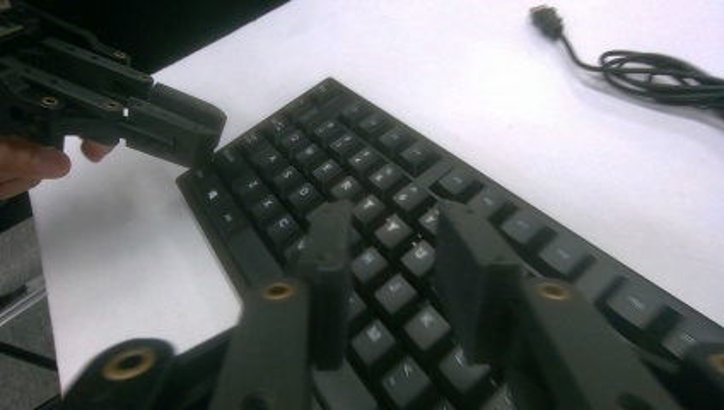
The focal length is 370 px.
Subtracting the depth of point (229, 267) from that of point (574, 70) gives 0.059 metres.
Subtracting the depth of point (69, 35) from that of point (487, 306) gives -0.128 metres.
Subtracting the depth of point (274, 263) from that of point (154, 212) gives 0.066 metres.
